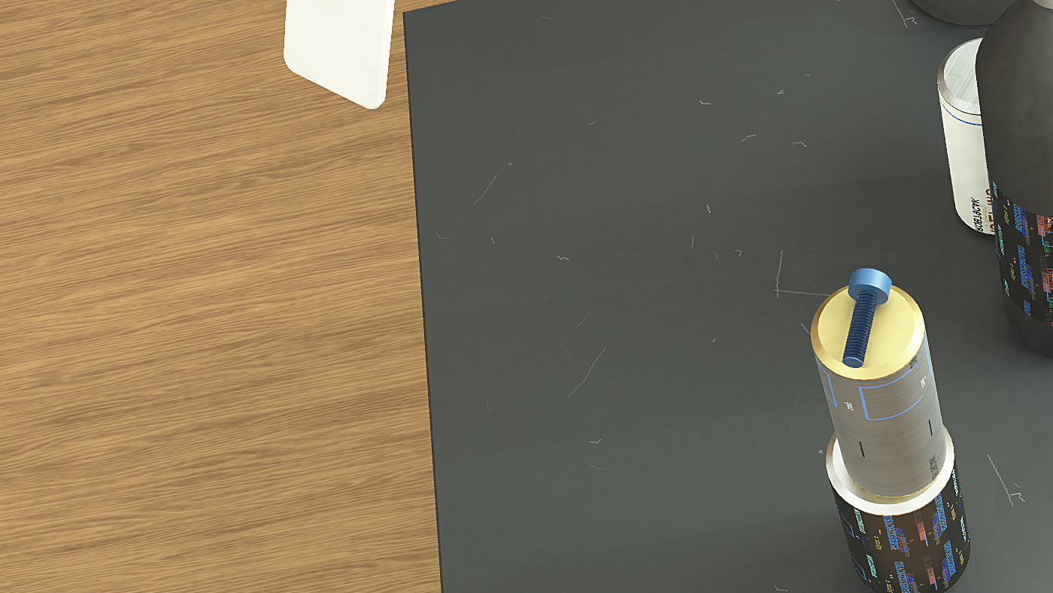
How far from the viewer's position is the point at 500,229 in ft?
4.75

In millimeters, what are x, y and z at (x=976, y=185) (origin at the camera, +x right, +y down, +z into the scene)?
(262, -65, 1312)

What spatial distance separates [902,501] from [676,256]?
0.992 ft

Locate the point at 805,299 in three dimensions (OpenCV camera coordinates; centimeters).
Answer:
(16.9, 0.2, 136.6)

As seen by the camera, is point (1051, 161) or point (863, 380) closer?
point (863, 380)

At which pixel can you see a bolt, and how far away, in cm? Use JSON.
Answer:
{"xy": [866, 299], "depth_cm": 104.4}

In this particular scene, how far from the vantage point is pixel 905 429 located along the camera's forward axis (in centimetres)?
108.8

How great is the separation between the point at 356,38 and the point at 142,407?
113.7cm

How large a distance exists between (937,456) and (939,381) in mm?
188

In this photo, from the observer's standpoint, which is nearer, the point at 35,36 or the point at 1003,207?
the point at 1003,207

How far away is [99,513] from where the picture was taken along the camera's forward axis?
2294 millimetres

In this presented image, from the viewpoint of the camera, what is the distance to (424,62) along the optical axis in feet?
5.03

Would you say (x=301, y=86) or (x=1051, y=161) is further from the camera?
(x=301, y=86)

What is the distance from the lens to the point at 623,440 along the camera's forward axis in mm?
1346

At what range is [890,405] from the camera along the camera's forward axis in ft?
3.50

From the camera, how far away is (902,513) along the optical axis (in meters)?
1.15

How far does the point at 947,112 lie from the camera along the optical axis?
1.27 metres

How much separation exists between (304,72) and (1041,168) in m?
0.44
